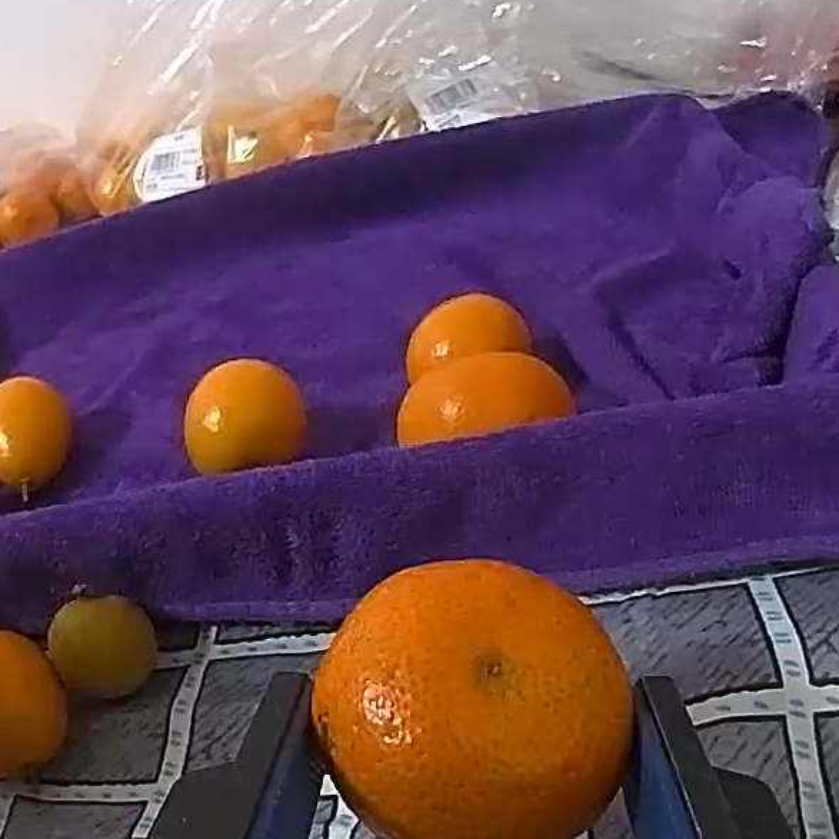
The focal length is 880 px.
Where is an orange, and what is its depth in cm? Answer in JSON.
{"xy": [468, 691], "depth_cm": 10.1}
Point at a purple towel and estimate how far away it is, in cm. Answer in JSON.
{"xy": [745, 426], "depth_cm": 16.4}
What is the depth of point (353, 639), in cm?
10.9
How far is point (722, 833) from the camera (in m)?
0.081
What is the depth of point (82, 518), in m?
0.185
